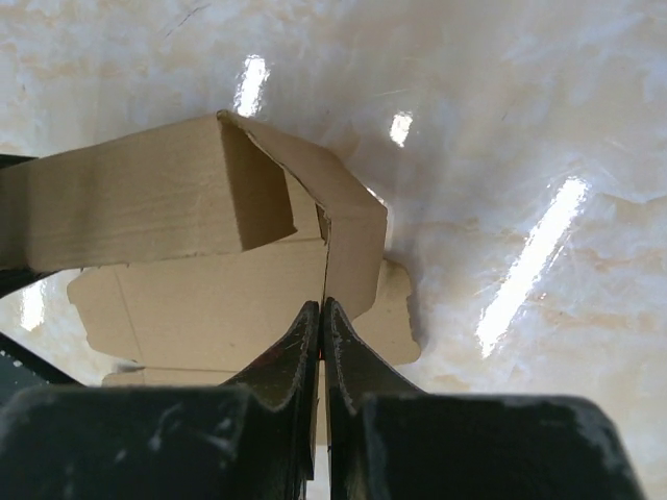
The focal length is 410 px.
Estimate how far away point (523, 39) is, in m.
0.178
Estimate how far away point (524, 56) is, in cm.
17.9
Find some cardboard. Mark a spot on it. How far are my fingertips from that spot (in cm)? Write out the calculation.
Where the fingertips would meet: pixel (323, 309), depth ≈ 14.9 cm
Cardboard: pixel (198, 190), depth ≈ 14.9 cm
Ahead = object depth − fingertip depth = 14.9 − 14.9 = 0.0 cm
Right of the fingertips ≈ -4.6 cm
Down from the fingertips ≈ -4.3 cm
Distance = √(ahead² + right² + down²) = √(0.0² + (-4.6)² + (-4.3)²) = 6.3 cm
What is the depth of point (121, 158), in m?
0.158
